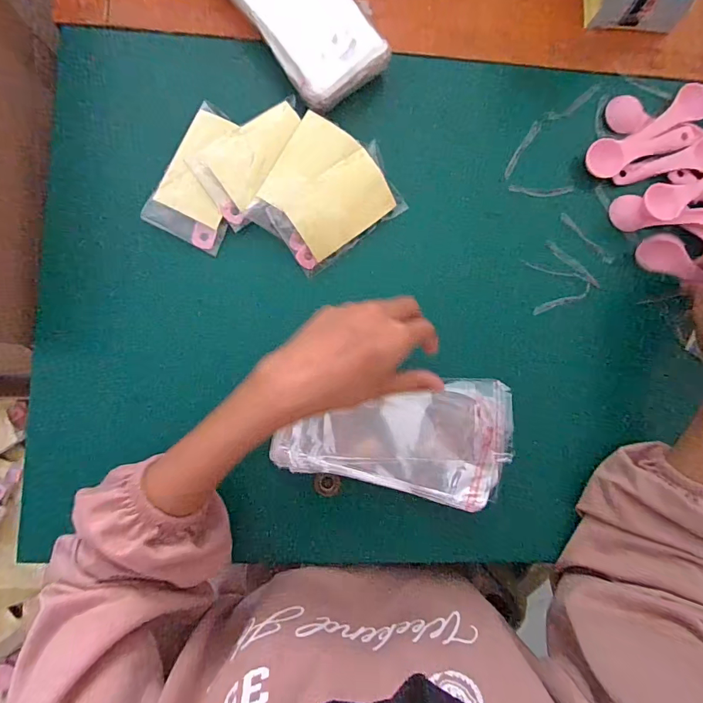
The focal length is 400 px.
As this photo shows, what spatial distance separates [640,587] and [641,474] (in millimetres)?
86

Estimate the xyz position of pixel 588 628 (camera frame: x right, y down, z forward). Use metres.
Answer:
(0.179, 0.209, 0.305)

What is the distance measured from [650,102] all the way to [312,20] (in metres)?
0.338

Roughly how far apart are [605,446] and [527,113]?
0.327m

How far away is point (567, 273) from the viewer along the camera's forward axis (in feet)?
1.299

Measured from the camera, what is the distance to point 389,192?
1.217 ft

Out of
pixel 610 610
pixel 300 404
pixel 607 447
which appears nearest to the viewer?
pixel 300 404

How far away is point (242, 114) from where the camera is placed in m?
0.381

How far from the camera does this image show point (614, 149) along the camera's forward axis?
0.388 metres

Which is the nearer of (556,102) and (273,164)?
(273,164)

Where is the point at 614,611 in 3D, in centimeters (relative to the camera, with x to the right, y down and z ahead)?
(20.1, 19.9, 30.9)

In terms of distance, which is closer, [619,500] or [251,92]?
[619,500]

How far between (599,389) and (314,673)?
33.3cm

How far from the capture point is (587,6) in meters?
0.402

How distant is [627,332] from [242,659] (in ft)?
1.344

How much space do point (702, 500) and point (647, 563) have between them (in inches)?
2.56

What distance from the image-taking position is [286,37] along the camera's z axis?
1.147 feet

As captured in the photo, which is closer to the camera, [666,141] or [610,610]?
[610,610]

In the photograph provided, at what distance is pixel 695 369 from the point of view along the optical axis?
0.337m

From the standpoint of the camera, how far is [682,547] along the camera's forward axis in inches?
12.16

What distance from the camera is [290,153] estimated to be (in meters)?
0.360

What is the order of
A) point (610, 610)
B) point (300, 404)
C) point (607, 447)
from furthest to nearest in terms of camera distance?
point (607, 447), point (610, 610), point (300, 404)

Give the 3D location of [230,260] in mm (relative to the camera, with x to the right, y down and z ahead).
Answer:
(-111, -84, 370)
